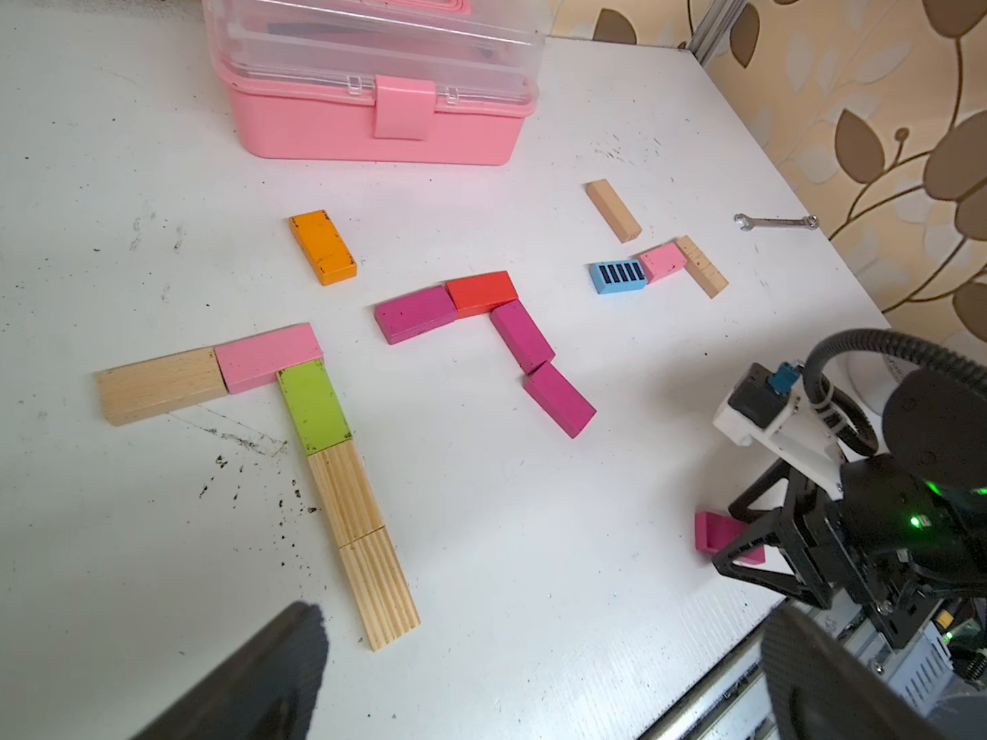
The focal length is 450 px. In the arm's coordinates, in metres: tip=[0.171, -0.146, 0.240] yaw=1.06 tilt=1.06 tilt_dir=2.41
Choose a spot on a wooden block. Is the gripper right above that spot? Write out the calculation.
Wooden block: pixel (165, 383)
Going straight down, the gripper lands at: (411, 650)
Offset right in the image ~ -0.170 m
Offset up in the image ~ 0.132 m
Image right, in the arm's axes = (cos(yaw), sin(yaw)) = (cos(1.06), sin(1.06)) = (0.489, 0.872)
Image up, in the arm's axes = (-sin(yaw), cos(yaw)) = (-0.872, 0.489)
Move = offset right * image right + offset up * image up = -0.170 * (0.489, 0.872) + 0.132 * (-0.872, 0.489) = (-0.198, -0.084) m
Target = tip + move = (0.171, -0.146) + (-0.198, -0.084) = (-0.027, -0.230) m
Distance to move = sqrt((-0.198)**2 + (-0.084)**2) = 0.215 m
Lined up (within 0.02 m)? 0.215 >= 0.02, so no
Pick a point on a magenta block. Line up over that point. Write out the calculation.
Magenta block: pixel (423, 310)
Going straight down, the gripper lands at: (411, 650)
Offset right in the image ~ -0.026 m (measured parallel to the ground, though from here the point appears right of the landing spot)
Offset up in the image ~ 0.223 m
Image right, in the arm's axes = (cos(yaw), sin(yaw)) = (cos(1.06), sin(1.06)) = (0.489, 0.872)
Image up, in the arm's axes = (-sin(yaw), cos(yaw)) = (-0.872, 0.489)
Move = offset right * image right + offset up * image up = -0.026 * (0.489, 0.872) + 0.223 * (-0.872, 0.489) = (-0.207, 0.086) m
Target = tip + move = (0.171, -0.146) + (-0.207, 0.086) = (-0.036, -0.060) m
Distance to move = sqrt((-0.207)**2 + 0.086**2) = 0.224 m
Lined up before the move (within 0.02 m)? 0.224 >= 0.02, so no
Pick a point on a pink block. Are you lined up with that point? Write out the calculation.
Pink block: pixel (252, 358)
Going straight down, the gripper lands at: (411, 650)
Offset right in the image ~ -0.129 m
Offset up in the image ~ 0.157 m
Image right, in the arm's axes = (cos(yaw), sin(yaw)) = (cos(1.06), sin(1.06)) = (0.489, 0.872)
Image up, in the arm's axes = (-sin(yaw), cos(yaw)) = (-0.872, 0.489)
Move = offset right * image right + offset up * image up = -0.129 * (0.489, 0.872) + 0.157 * (-0.872, 0.489) = (-0.200, -0.036) m
Target = tip + move = (0.171, -0.146) + (-0.200, -0.036) = (-0.029, -0.182) m
Distance to move = sqrt((-0.200)**2 + (-0.036)**2) = 0.203 m
Lined up (within 0.02 m)? 0.203 >= 0.02, so no
